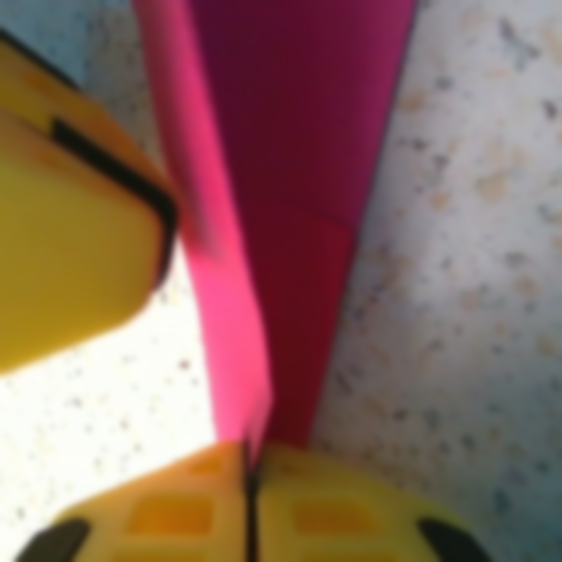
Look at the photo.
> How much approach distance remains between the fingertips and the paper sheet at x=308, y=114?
approximately 0.5 in
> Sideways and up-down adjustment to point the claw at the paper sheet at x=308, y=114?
0.3 in right, then 2.4 in up
